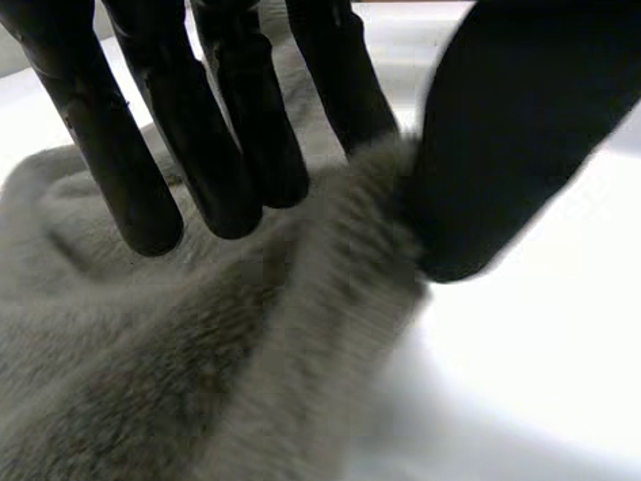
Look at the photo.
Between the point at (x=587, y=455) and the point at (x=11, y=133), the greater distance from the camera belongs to the point at (x=11, y=133).
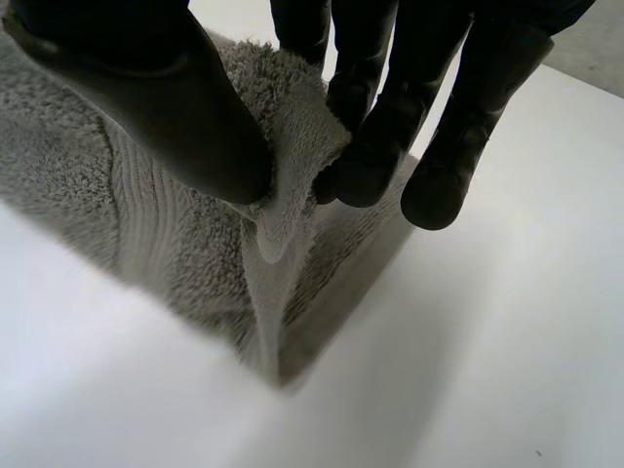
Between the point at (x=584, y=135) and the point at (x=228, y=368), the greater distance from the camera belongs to the point at (x=584, y=135).
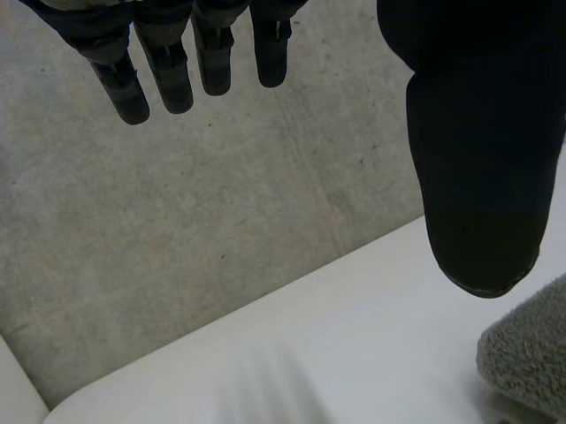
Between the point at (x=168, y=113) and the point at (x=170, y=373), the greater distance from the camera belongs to the point at (x=168, y=113).
